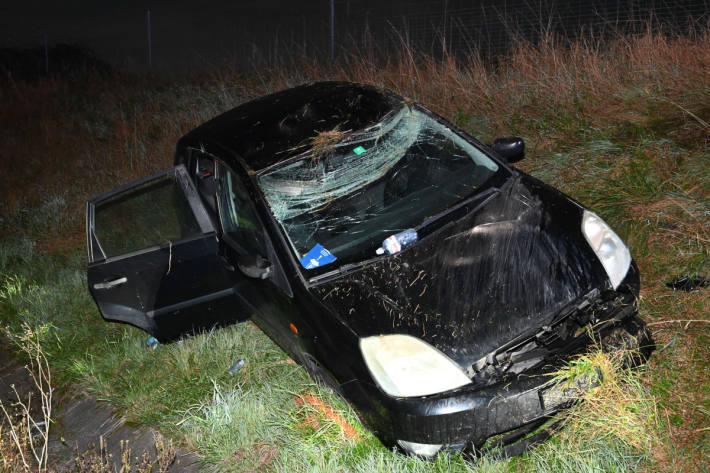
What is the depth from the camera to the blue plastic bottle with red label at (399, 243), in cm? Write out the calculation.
Opposite edges: (375, 252), (418, 235)
True span across the view ≈ 24.8 cm
Span in pixels = √((418 − 375)² + (252 − 235)²) = 46 px
Focal length ≈ 630 px
Depth = focal length × true span / span in pixels = 630 × 24.8 / 46 = 339.7 cm
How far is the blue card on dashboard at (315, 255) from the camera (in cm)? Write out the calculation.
Opposite edges: (306, 269), (328, 250)
True span across the view ≈ 16.0 cm
Span in pixels = √((328 − 306)² + (269 − 250)²) = 29 px
Depth = focal length × true span / span in pixels = 630 × 16.0 / 29 = 347.6 cm
